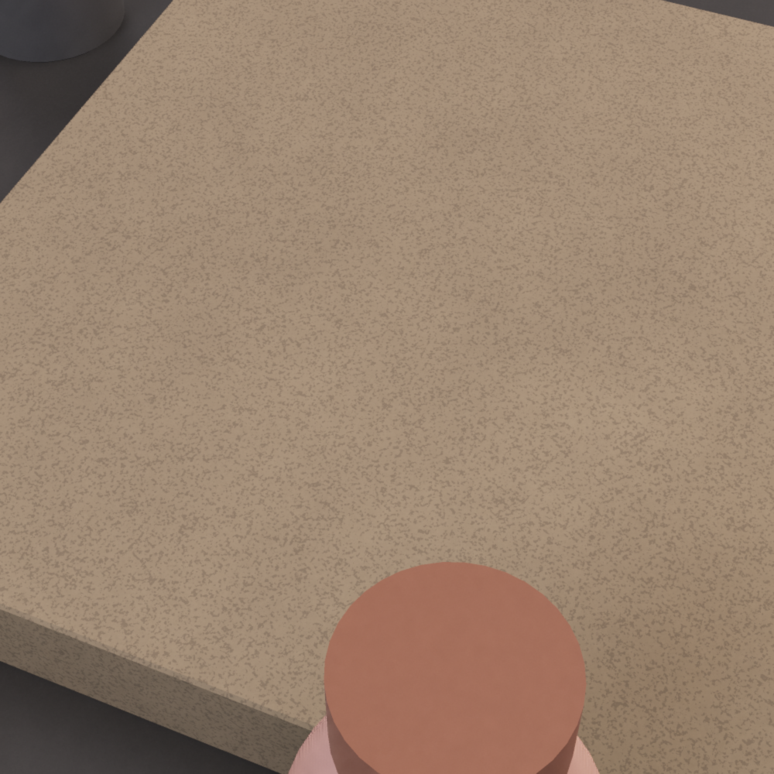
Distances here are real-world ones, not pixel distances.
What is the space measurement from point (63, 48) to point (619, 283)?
0.20 metres

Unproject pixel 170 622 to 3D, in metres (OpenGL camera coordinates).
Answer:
(-0.043, -0.047, -0.291)

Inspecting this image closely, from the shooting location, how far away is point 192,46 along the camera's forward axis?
0.41 m

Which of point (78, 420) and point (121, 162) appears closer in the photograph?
point (78, 420)

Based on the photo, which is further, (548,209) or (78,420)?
(548,209)

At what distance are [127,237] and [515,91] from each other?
0.11 metres

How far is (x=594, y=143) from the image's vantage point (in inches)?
15.06

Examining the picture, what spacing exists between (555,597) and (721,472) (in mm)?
49

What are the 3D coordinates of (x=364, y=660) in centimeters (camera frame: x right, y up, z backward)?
(-0.3, -3.2, -16.9)

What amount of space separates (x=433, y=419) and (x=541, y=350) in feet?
0.11

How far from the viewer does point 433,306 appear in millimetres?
346

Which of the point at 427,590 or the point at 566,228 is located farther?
the point at 566,228

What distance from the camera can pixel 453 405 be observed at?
32.7 cm

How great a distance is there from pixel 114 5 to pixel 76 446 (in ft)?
0.61

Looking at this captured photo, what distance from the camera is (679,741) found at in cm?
27.5

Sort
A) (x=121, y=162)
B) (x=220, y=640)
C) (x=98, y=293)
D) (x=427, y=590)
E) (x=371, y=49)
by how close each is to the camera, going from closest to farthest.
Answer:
(x=427, y=590)
(x=220, y=640)
(x=98, y=293)
(x=121, y=162)
(x=371, y=49)

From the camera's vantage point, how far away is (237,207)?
0.37 metres

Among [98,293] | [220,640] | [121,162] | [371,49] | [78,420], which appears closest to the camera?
[220,640]

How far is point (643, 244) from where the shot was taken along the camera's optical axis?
0.36m

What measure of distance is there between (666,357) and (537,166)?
70mm

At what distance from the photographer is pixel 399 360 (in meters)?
0.34

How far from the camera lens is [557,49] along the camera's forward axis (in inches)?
16.06

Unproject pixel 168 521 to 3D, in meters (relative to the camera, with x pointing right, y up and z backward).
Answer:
(-0.046, -0.028, -0.307)
